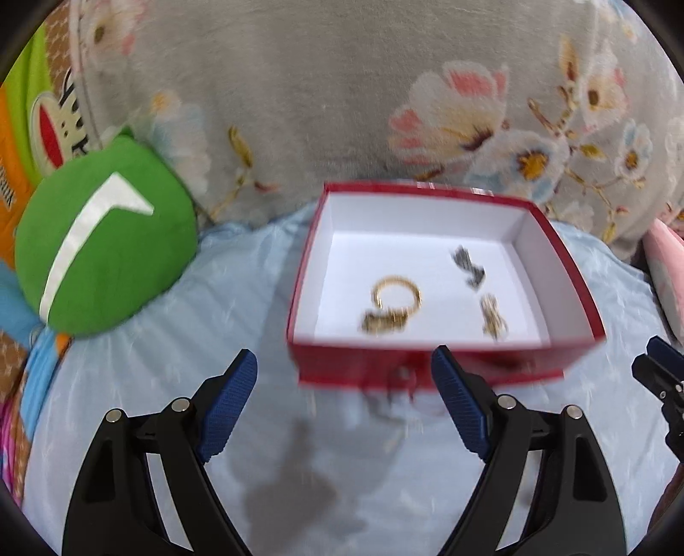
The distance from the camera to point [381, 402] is 236 millimetres.
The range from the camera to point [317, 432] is 213 millimetres.
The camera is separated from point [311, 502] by 160 millimetres.
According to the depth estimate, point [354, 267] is 361 millimetres from the camera.
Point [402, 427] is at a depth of 214 millimetres.
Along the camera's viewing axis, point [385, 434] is 210 millimetres out.
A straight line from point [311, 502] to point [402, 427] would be 109 millimetres long.
